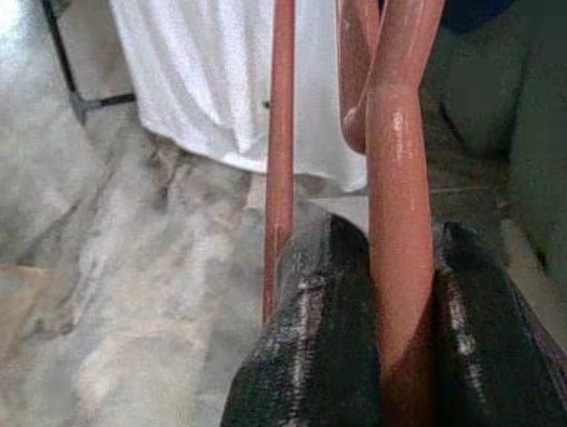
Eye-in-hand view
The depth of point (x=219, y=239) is 1.086 m.
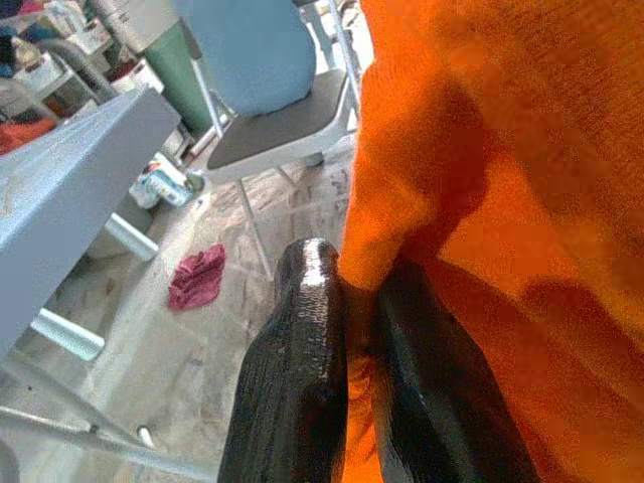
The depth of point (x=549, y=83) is 0.062 m.
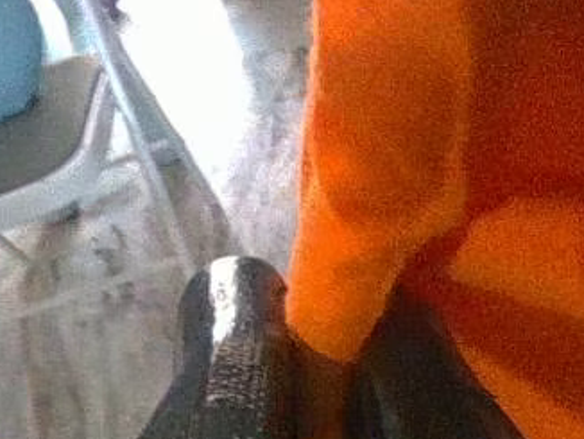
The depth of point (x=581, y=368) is 0.095 m.
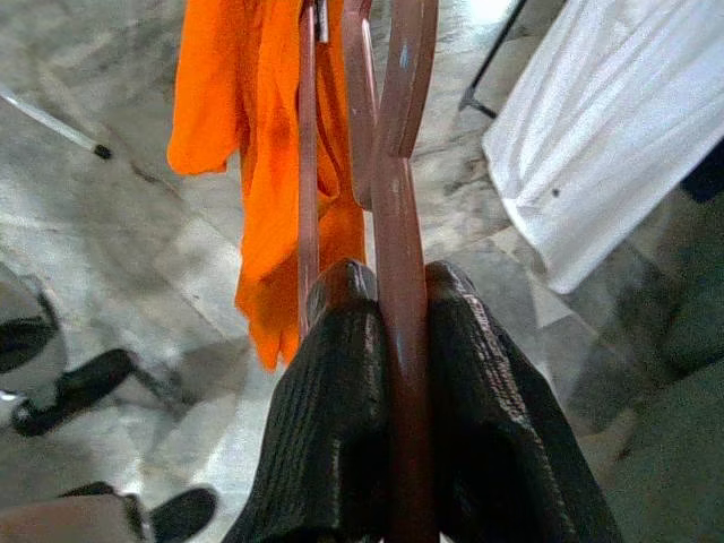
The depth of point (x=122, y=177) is 1.006 m.
